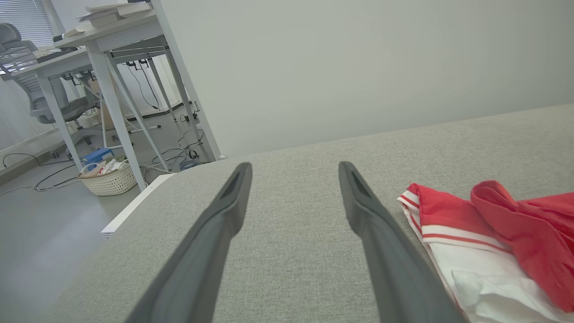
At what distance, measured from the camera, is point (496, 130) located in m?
0.385

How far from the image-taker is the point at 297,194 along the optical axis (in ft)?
1.099

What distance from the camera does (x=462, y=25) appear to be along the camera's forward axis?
0.528m

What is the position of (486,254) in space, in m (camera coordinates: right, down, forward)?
(0.181, 0.092, 0.189)

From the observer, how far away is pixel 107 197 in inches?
53.05

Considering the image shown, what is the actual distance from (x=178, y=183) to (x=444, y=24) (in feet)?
2.449

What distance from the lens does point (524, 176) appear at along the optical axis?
10.48 inches

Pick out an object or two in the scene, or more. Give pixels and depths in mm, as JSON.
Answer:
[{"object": "white basket", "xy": [108, 179], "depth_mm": 1223}, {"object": "garment", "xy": [484, 242], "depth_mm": 195}]

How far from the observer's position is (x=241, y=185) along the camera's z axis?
0.297ft

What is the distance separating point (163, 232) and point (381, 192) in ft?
1.086

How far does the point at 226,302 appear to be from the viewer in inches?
8.72

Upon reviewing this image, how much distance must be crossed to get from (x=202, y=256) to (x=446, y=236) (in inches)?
9.09

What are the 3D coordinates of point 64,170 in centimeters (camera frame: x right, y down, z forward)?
(-212.4, 16.4, 200.0)

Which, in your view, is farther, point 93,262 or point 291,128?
point 291,128

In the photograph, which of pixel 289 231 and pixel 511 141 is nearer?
pixel 289 231

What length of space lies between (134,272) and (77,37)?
3.078 ft

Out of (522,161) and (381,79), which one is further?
(381,79)

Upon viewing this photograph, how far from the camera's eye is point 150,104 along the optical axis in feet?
8.767
